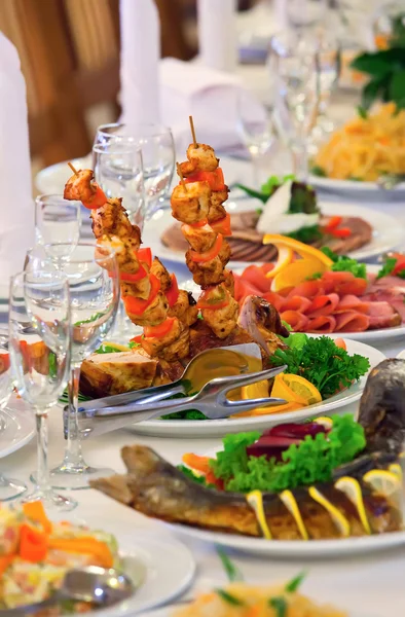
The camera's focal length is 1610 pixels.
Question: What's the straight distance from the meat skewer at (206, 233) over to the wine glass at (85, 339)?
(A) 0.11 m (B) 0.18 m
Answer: B

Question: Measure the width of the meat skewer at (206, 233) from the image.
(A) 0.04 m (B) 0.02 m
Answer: A

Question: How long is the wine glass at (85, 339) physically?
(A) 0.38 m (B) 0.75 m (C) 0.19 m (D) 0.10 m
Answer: C

